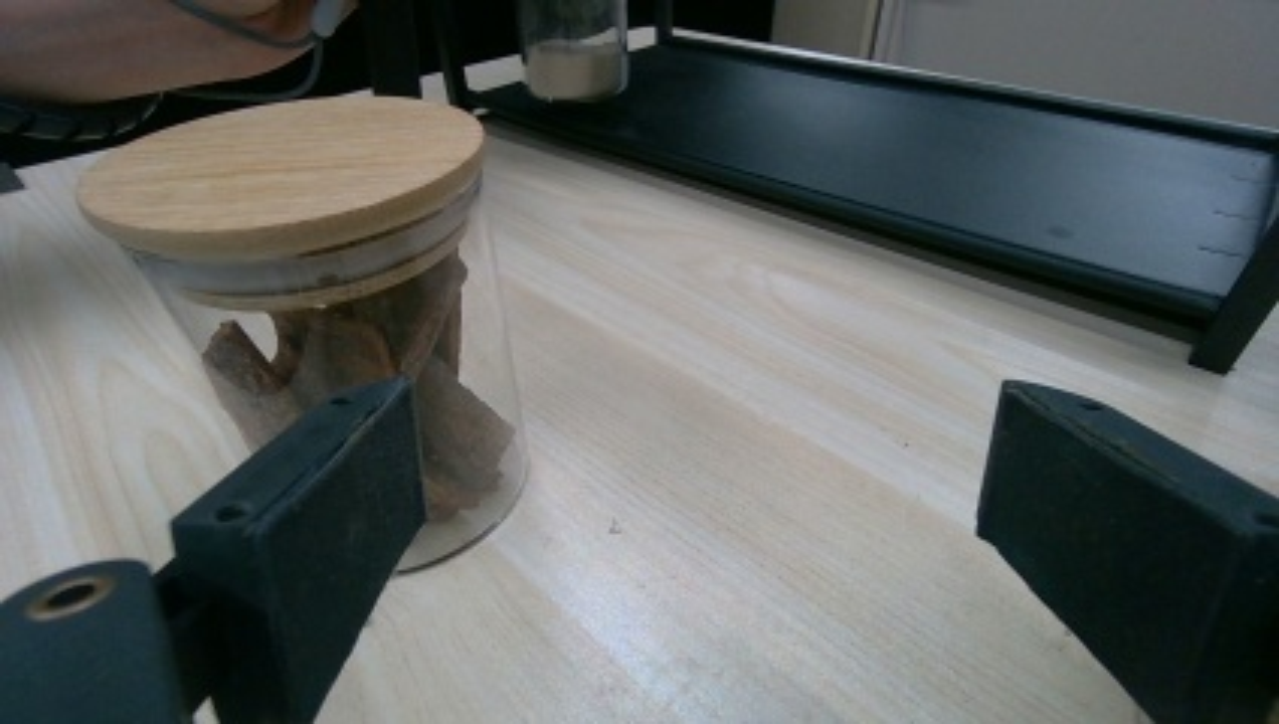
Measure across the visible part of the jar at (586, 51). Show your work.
Actual size ~ 5.6 cm
Endpoints: (523, 51), (625, 51)
Apparent size = 625 - 523 = 102 px
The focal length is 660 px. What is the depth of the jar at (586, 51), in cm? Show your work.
Distance from the camera = focal length * actual size / apparent size = 660 * 5.6 / 102 = 36.2 cm
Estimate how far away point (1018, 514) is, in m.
0.087
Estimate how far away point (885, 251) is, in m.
0.266
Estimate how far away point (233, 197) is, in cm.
10.2
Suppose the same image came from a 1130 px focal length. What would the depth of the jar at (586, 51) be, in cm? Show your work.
Distance from the camera = focal length * actual size / apparent size = 1130 * 5.6 / 102 = 62.0 cm
